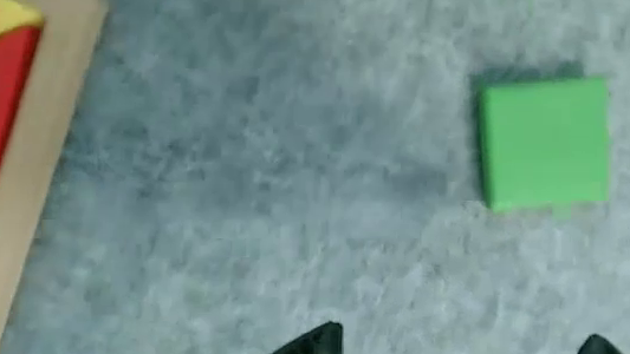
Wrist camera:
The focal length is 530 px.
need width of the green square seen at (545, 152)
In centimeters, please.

About 3.7 cm, judging by the image.

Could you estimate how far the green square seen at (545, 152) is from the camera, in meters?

The depth is 0.156 m.

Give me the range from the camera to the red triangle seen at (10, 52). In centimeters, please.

Around 14.1 cm.

